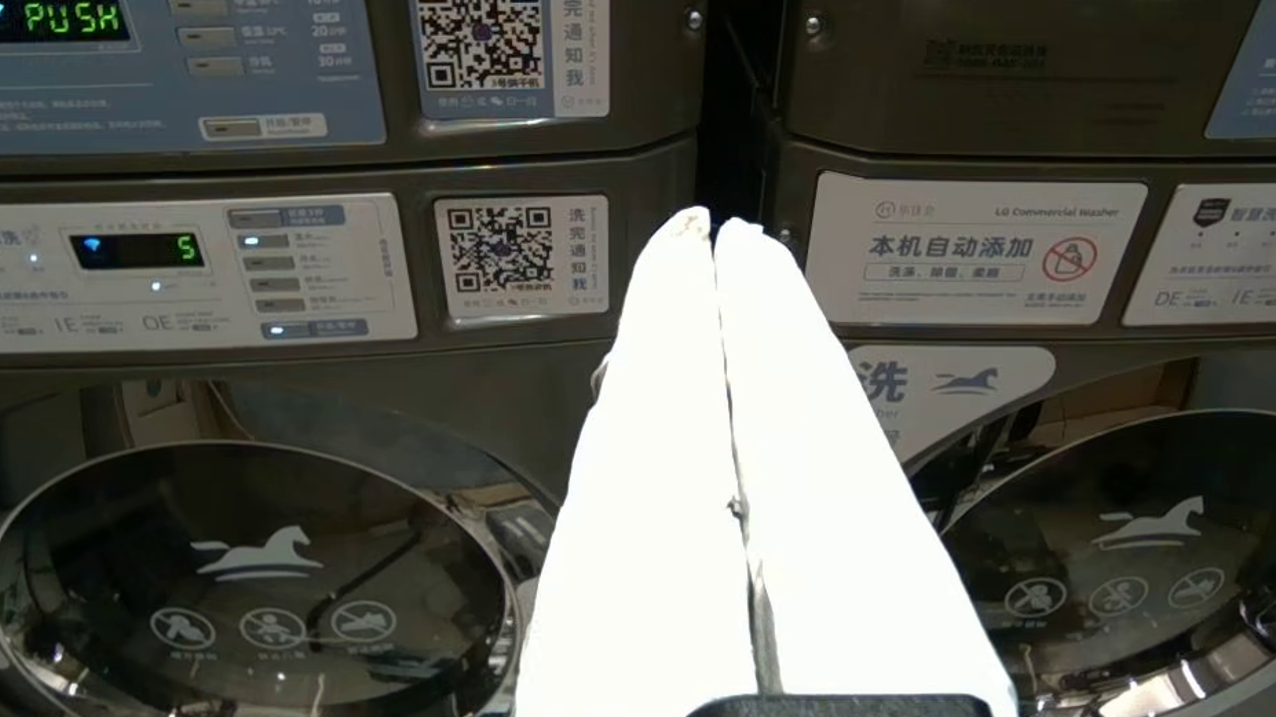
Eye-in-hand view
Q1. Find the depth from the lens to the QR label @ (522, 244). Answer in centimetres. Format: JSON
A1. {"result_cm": 54.8}

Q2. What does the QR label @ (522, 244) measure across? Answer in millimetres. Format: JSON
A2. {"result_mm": 100}

